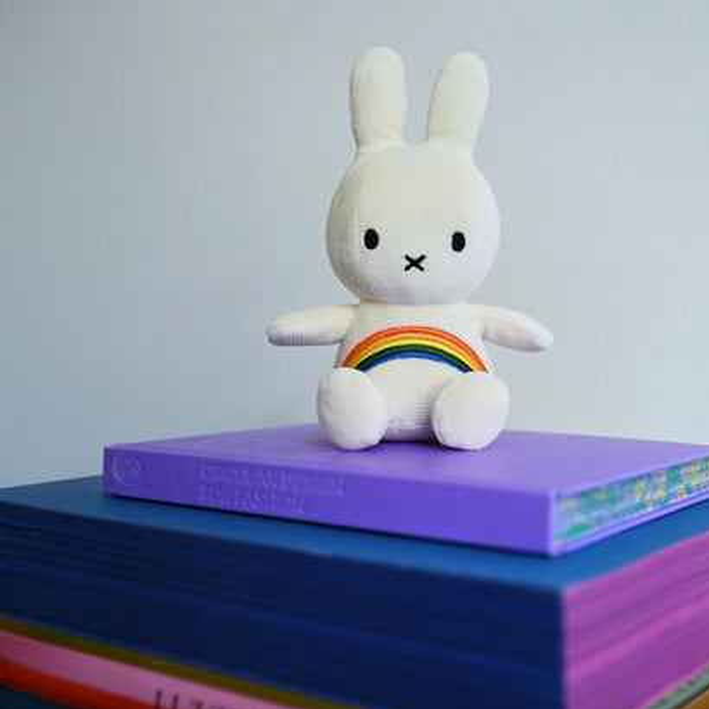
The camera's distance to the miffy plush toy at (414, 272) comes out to 87.3 cm.
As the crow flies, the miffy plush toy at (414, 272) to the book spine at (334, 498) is 15.9 cm.
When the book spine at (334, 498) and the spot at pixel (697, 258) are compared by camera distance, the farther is the spot at pixel (697, 258).
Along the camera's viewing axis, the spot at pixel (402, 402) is 87.5 cm out.
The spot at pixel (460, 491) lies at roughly 74.2 cm from the camera.
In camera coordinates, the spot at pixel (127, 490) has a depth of 87.0 cm.
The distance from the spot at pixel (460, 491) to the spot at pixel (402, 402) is 14.3 cm.
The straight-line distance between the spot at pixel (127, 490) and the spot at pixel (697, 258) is 47.1 cm.
